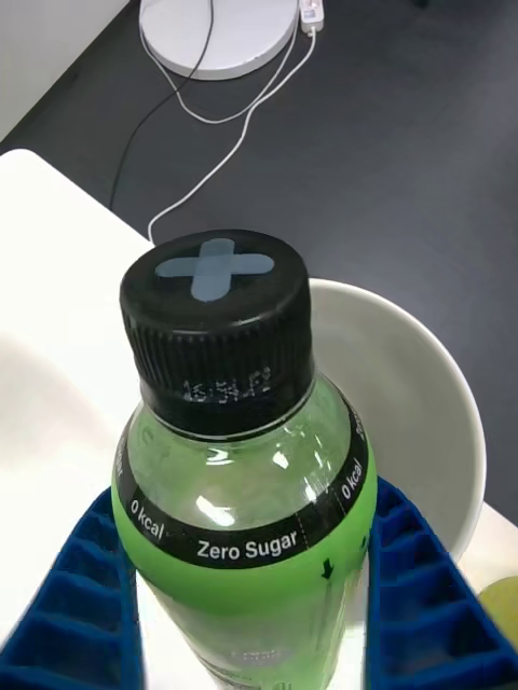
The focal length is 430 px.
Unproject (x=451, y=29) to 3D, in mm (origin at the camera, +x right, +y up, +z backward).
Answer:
(672, 1089, -1431)

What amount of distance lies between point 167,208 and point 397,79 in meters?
0.89

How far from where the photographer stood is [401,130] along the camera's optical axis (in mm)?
1361

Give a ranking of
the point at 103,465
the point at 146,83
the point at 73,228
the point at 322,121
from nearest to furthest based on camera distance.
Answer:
the point at 103,465 → the point at 73,228 → the point at 322,121 → the point at 146,83

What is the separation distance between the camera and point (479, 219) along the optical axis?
1267mm

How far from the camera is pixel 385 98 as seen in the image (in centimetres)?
139.5

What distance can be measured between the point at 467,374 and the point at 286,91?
3.622 ft

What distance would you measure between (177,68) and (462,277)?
1.20 m

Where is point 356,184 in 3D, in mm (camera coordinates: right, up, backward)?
(322, 516, -1332)

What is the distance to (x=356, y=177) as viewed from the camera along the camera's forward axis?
1.34 meters

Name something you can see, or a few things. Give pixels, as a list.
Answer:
- plastic bottle (247,518)

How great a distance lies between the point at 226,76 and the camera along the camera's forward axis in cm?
146.4

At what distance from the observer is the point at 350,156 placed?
1.36m

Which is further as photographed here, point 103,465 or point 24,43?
point 24,43

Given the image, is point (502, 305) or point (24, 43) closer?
point (502, 305)

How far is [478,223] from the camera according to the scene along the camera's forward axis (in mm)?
1264

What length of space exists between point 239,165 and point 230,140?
10.3cm

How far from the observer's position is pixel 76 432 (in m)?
0.50
